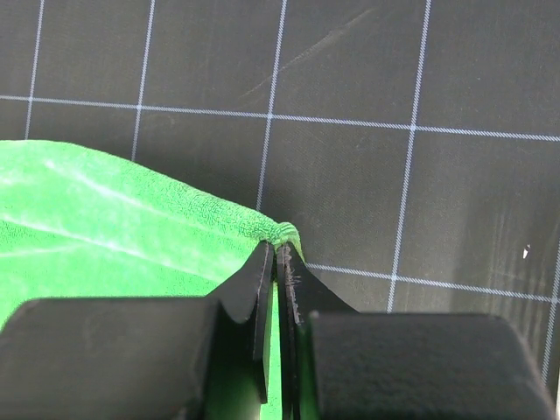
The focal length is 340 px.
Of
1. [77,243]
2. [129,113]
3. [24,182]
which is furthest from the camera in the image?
[129,113]

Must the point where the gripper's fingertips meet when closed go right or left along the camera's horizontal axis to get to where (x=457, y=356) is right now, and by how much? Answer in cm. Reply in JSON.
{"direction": "right", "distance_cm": 1.9}

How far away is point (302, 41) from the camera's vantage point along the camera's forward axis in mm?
257

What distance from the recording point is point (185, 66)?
27.2 centimetres

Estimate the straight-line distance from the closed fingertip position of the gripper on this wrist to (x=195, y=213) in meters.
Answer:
0.050

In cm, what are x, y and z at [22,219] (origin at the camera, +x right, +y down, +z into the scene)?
(-16.7, 0.6, 21.8)

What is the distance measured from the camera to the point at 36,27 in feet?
0.966

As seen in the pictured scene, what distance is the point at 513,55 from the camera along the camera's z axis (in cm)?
23.3

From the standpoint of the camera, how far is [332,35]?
25.3cm

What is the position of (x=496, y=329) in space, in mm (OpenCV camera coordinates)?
(21, 12, 33)

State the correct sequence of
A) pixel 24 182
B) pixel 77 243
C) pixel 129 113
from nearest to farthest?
pixel 24 182 < pixel 77 243 < pixel 129 113

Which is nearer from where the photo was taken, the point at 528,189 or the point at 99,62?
the point at 528,189

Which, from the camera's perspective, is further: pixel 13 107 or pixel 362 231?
pixel 13 107

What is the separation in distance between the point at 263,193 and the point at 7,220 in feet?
0.567

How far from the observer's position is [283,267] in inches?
4.54

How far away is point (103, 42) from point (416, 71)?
0.828ft

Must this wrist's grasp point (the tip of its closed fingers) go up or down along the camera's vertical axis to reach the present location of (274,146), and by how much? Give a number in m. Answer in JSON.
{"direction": "up", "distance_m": 0.066}

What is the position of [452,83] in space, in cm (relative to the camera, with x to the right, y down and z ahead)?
(12.1, -8.9, 23.9)

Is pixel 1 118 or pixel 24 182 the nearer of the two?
pixel 24 182

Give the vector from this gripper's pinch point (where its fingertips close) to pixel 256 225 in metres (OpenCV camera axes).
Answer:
(-0.008, -0.011, 0.006)

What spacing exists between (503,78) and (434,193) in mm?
92

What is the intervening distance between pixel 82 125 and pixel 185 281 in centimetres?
17.1

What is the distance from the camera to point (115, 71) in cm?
28.2

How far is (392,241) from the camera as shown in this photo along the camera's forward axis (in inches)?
9.62

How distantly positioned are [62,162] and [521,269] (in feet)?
0.986

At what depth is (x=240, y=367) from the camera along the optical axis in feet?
0.186

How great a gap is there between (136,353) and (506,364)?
0.111 feet
